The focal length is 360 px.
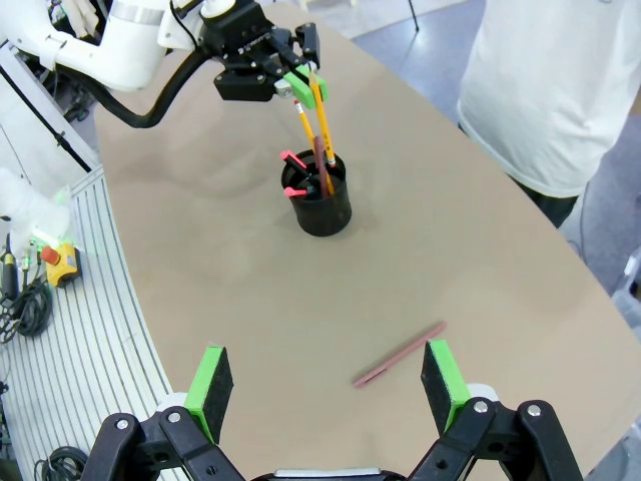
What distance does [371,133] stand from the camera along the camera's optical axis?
1.935ft

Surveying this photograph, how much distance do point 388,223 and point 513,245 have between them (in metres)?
0.188

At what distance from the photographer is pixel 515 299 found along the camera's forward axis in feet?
1.449

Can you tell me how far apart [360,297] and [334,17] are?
254.5 cm

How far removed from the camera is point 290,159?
0.451 m

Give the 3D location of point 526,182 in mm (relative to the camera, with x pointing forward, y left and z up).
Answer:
(637, -411, 133)

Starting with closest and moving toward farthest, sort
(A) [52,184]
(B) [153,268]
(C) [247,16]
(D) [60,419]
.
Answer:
(C) [247,16] → (B) [153,268] → (D) [60,419] → (A) [52,184]

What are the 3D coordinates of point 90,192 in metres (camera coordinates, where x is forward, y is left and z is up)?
(0.832, 0.618, 0.153)

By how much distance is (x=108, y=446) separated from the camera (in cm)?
7.8

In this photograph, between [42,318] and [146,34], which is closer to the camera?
[146,34]

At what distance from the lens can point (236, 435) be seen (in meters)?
0.425

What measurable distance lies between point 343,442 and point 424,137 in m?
0.478

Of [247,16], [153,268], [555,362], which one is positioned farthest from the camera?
[153,268]

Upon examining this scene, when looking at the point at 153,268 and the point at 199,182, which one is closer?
the point at 153,268

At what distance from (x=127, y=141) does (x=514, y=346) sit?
0.805 m

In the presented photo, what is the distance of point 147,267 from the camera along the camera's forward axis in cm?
54.8

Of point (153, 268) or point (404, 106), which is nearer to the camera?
point (153, 268)

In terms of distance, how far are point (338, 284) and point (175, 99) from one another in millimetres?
561

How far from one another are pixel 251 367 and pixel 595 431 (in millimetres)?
487

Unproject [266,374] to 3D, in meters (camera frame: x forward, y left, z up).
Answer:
(0.454, 0.071, -0.163)

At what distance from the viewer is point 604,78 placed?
0.383 meters

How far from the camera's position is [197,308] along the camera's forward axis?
507 millimetres

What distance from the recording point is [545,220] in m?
0.478
